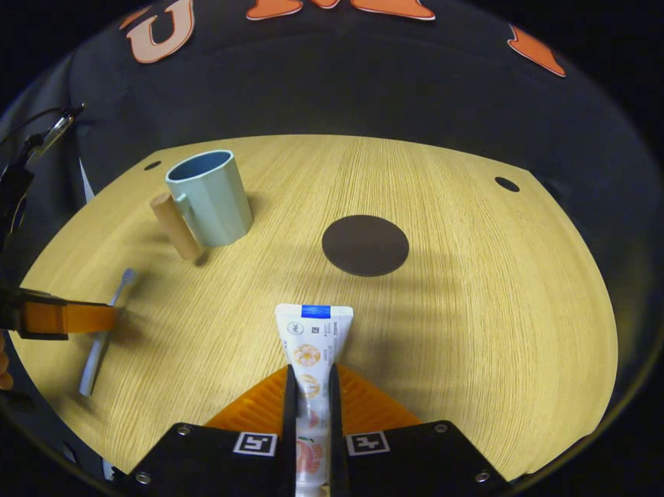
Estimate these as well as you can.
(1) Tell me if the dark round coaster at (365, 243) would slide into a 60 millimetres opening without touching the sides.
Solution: nope
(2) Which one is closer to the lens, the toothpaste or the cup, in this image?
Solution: the toothpaste
